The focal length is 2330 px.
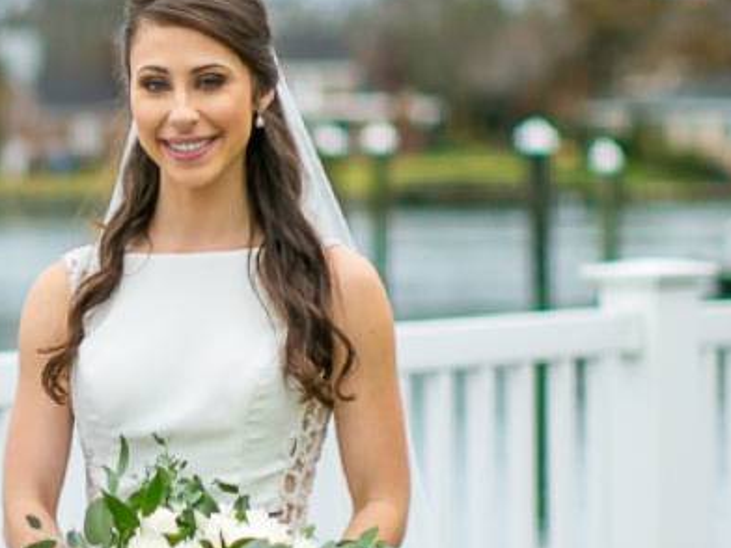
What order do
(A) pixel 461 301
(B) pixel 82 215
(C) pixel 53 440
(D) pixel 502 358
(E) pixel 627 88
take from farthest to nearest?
(E) pixel 627 88 > (A) pixel 461 301 > (D) pixel 502 358 > (B) pixel 82 215 > (C) pixel 53 440

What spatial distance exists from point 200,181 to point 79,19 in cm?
6959

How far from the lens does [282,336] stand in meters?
2.72

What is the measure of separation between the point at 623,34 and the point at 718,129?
391cm

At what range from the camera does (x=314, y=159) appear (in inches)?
118

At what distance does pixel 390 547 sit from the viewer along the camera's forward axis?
2666 millimetres

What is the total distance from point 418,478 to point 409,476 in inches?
31.6

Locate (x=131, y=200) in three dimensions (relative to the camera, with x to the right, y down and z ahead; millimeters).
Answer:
(-287, -91, 2846)

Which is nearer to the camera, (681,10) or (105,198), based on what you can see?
(105,198)

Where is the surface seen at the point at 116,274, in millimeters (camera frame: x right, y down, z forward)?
(-298, 1, 2781)

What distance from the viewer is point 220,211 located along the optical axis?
110 inches

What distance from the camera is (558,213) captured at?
8013 cm

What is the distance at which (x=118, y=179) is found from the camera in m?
2.89

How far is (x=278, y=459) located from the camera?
273 cm

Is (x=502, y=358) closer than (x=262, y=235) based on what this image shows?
No

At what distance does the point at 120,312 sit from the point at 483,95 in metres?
65.9

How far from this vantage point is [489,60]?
2609 inches

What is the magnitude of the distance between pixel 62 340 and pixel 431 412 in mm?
1691

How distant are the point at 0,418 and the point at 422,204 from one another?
222 feet

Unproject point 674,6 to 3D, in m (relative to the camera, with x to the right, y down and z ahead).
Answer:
(8.99, -7.82, 68.99)

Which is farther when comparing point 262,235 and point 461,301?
point 461,301

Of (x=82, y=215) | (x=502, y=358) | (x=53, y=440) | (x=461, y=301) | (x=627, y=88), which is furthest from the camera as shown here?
(x=627, y=88)

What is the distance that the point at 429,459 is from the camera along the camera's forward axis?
4416 mm
